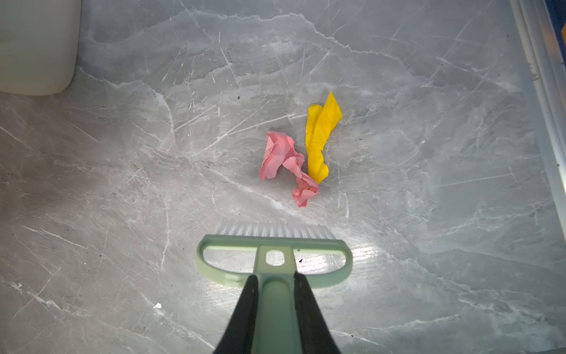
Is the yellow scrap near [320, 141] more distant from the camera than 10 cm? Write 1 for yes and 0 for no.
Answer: 1
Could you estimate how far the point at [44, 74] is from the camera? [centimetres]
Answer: ~24.9 cm
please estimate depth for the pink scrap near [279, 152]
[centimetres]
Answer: ~22.6 cm
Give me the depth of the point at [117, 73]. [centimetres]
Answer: ~26.8 cm
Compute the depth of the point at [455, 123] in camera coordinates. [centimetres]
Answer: ~20.2 cm
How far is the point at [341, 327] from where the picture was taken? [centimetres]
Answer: ~23.2 cm
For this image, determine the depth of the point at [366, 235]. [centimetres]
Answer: ~22.2 cm
